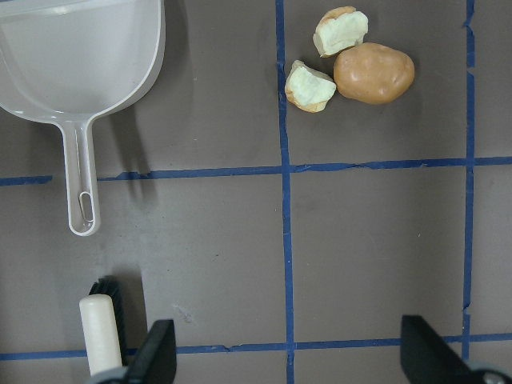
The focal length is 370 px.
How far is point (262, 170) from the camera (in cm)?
47.9
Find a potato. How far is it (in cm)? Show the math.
Pixel: (374, 74)
Edges: (335, 63), (411, 83)
Size in pixels = sqrt((411 - 335)^2 + (83 - 63)^2) = 79 px
Physical size ≈ 9.2 cm
Distance = focal length * physical size / size in pixels = 370 * 9.2 / 79 = 43.1 cm
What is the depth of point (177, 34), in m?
0.463
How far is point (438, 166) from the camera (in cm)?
47.8
